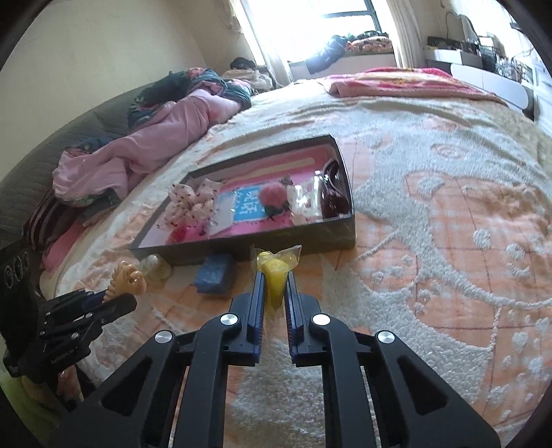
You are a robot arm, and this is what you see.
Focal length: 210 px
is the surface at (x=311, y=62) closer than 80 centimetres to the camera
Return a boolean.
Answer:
False
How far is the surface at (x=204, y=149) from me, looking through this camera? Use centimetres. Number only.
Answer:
68.1
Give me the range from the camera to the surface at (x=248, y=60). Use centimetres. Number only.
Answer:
209.0
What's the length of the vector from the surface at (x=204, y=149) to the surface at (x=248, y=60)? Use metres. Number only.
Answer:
2.329
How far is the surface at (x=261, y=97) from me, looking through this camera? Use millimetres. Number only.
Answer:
1344
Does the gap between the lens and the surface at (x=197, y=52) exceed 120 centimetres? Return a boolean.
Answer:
True
